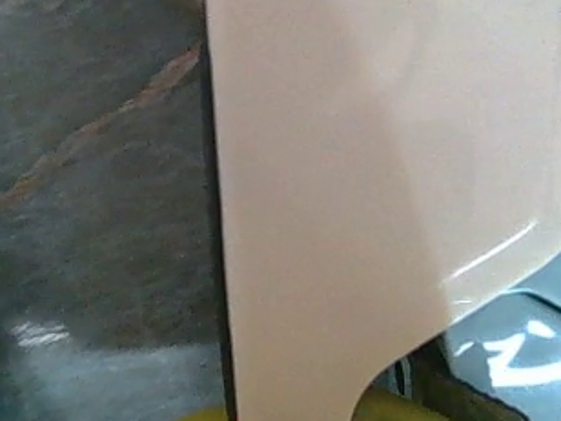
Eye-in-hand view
Prompt: Find the distance between the surface at x=144, y=274 and the surface at x=144, y=385. A rough figure will do.
Response: ~20 mm.

Prompt: How far is the surface at x=489, y=55 from where the picture was taken? A rough figure will do.
Response: ~63 mm.

Prompt: Which has more distance from the camera: the surface at x=459, y=4 or the surface at x=144, y=274?
Response: The surface at x=144, y=274.

Prompt: From the camera's point of view, is the surface at x=144, y=385 or the surface at x=312, y=390 farther away?
Response: The surface at x=144, y=385.

Prompt: How far back from the lens is the surface at x=119, y=119? A rough figure will do.
Response: ~97 mm.

Prompt: What's the z-distance of the surface at x=487, y=416 from the camera? A rough figure will do.
Response: ~80 mm.

